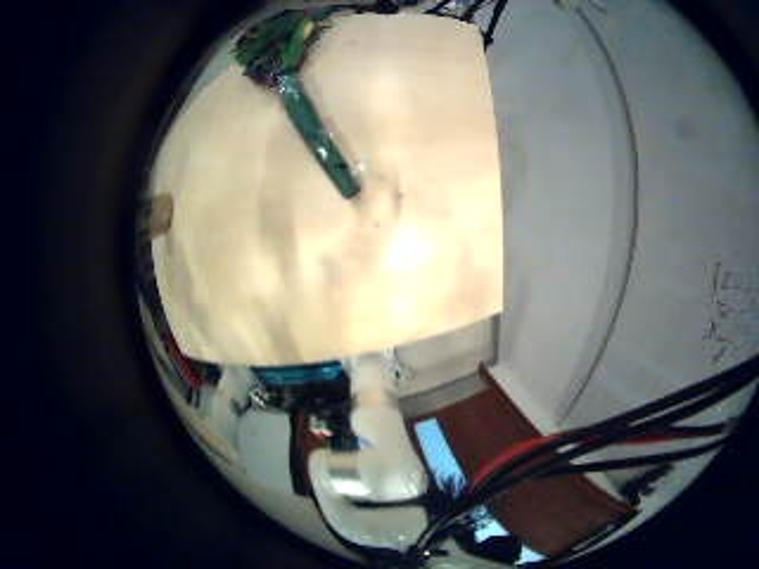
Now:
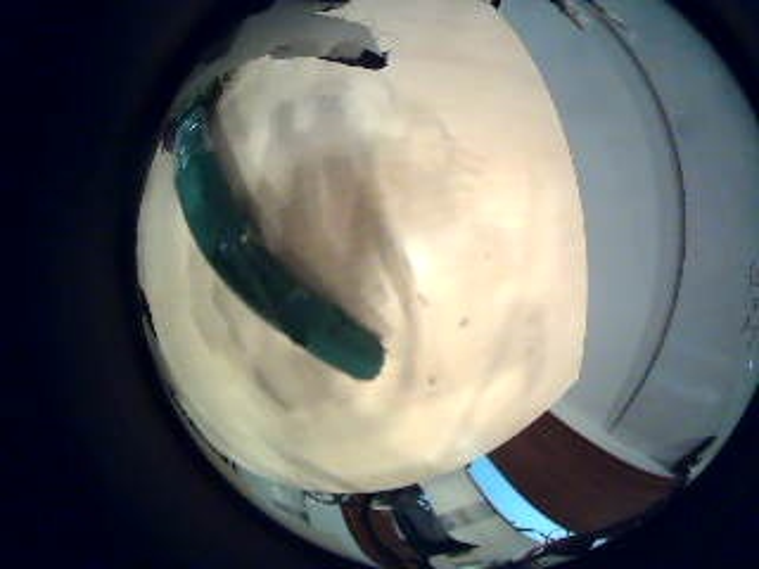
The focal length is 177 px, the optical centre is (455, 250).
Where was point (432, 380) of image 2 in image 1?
[379, 226]
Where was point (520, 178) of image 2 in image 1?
[448, 140]
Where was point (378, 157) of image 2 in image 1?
[381, 121]
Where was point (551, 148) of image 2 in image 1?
[478, 128]
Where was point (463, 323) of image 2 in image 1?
[401, 198]
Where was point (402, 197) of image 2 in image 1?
[386, 137]
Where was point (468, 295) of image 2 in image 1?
[406, 185]
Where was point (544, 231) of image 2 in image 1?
[459, 169]
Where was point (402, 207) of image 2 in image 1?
[385, 141]
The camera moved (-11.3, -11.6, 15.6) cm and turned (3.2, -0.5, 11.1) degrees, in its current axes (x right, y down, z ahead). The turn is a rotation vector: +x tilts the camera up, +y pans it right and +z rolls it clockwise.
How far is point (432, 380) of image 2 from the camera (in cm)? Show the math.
Same point in image 1: (379, 226)
Lens distortion: too large to triangulate
Depth ≈ 13.6 cm
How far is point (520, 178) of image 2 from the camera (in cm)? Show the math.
Same point in image 1: (448, 140)
Lens distortion: too large to triangulate
Depth ≈ 15.9 cm
